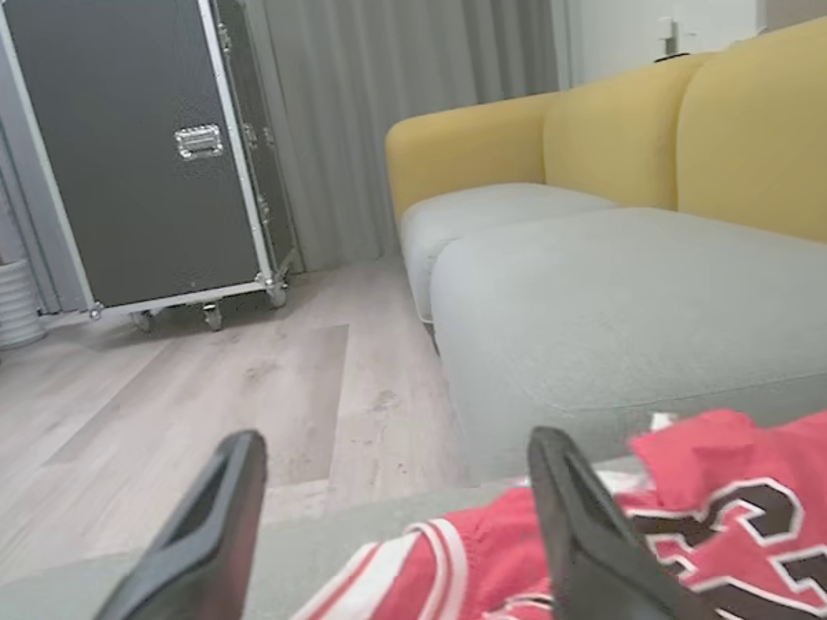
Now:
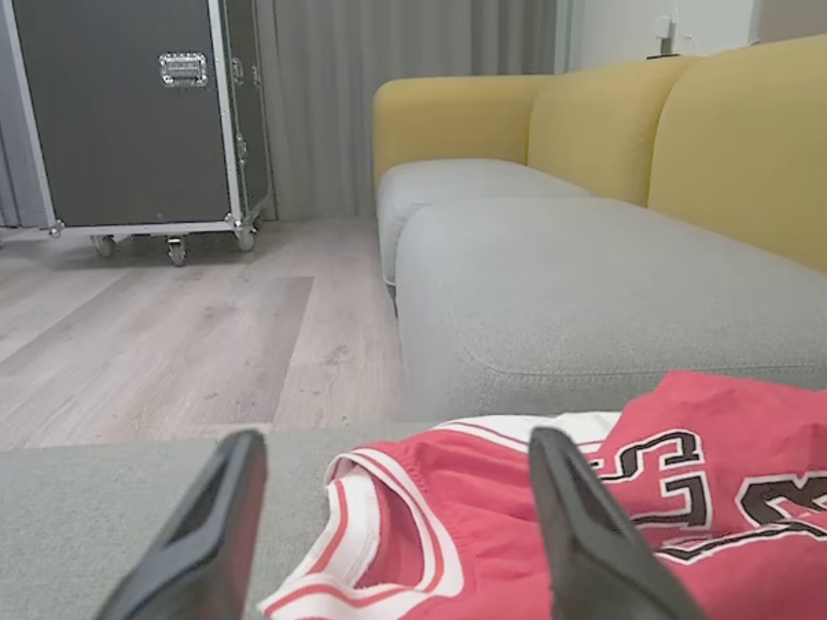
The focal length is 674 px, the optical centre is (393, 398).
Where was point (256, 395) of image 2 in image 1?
[309, 451]
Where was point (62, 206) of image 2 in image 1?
[99, 289]
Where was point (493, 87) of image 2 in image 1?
[502, 112]
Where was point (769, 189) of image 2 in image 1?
[808, 176]
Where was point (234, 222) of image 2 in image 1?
[264, 280]
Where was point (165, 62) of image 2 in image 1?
[181, 138]
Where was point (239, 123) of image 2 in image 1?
[258, 184]
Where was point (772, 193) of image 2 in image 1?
[812, 180]
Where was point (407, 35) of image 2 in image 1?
[409, 74]
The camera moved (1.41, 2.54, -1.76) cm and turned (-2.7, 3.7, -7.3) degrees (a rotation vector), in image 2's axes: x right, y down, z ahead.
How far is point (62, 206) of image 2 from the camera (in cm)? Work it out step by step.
Same point in image 1: (99, 289)
Lens distortion: small
Without the rotation = (99, 289) rotated by (2.7, -3.7, 7.3) degrees = (62, 211)
Shift in y = 211 - 206 = 5 px, too small to triangulate
Depth by eye ≈ 243.0 cm
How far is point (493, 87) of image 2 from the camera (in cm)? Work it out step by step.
Same point in image 1: (502, 112)
Lens distortion: small
Without the rotation = (502, 112) rotated by (2.7, -3.7, 7.3) degrees = (497, 91)
Shift in x = 497 - 493 = 4 px, too small to triangulate
Depth by eye ≈ 260.4 cm
